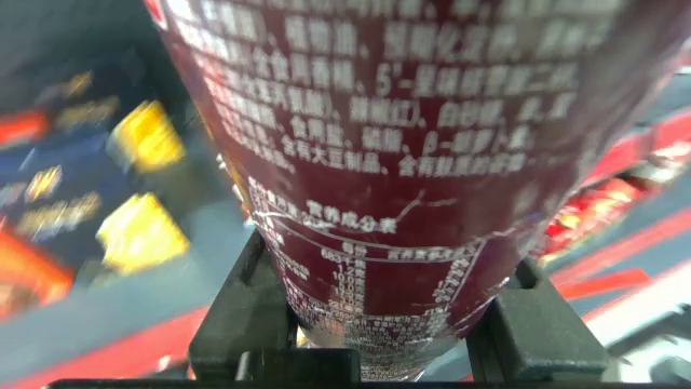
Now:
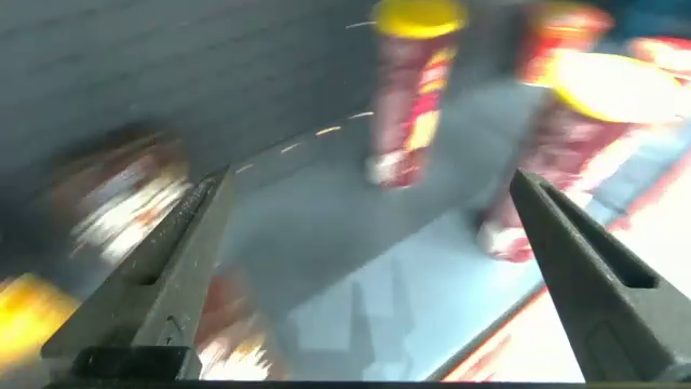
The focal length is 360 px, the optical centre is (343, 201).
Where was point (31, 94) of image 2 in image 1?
out of view
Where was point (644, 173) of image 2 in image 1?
[675, 103]
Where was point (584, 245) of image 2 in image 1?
on the gripper
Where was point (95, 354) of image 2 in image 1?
on the gripper
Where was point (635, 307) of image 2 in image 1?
on the gripper
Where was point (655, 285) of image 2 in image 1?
on the gripper
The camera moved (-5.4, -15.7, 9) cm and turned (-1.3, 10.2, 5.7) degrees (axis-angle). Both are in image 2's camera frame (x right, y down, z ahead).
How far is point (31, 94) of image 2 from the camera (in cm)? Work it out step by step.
Same point in image 1: out of view, so can't triangulate
Depth by eye ≈ 25.9 cm
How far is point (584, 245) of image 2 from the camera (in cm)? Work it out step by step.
Same point in image 1: it moves with the camera, so can't triangulate
Depth by eye ≈ 8.5 cm
